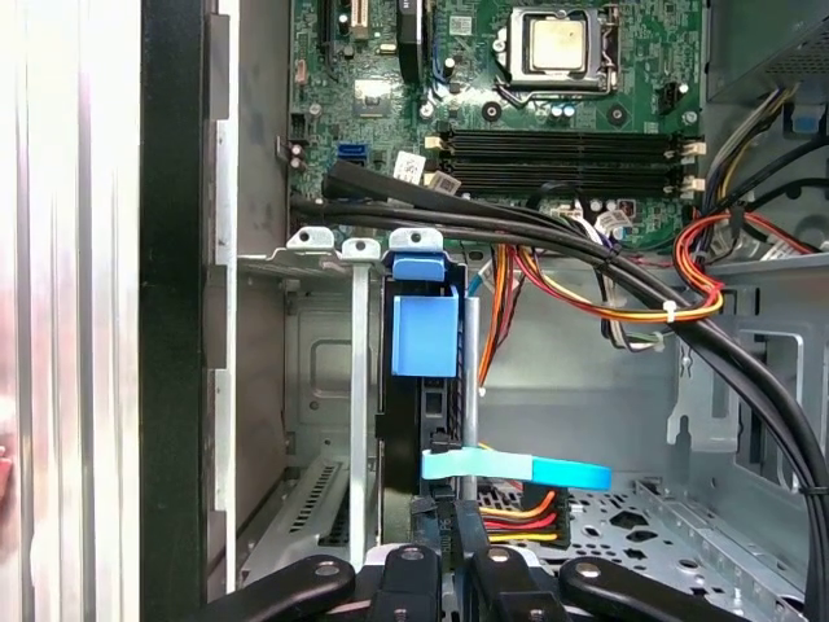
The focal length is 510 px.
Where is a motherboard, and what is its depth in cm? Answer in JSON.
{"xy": [505, 97], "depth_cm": 30.5}
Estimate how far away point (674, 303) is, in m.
0.223
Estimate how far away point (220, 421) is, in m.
0.158
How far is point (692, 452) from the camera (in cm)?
31.1
